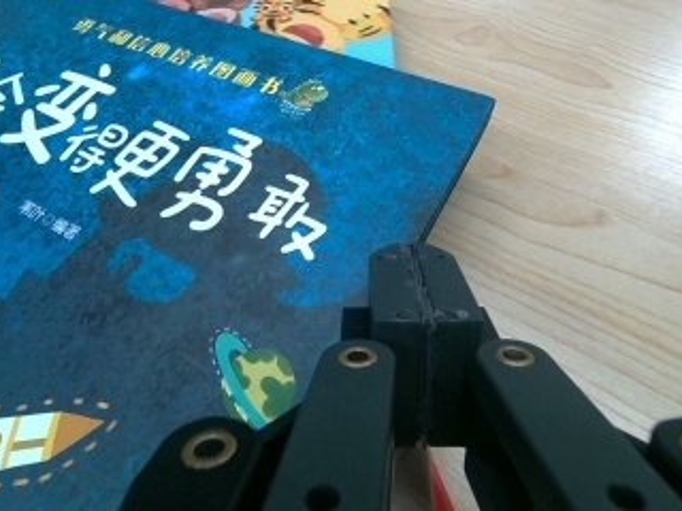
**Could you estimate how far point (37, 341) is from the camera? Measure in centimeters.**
9.5 cm

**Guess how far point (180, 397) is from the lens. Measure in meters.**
0.087 m

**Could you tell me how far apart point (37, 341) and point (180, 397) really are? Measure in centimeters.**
3.3 cm

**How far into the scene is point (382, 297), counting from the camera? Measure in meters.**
0.080 m

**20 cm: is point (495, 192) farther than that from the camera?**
No

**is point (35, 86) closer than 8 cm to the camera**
No

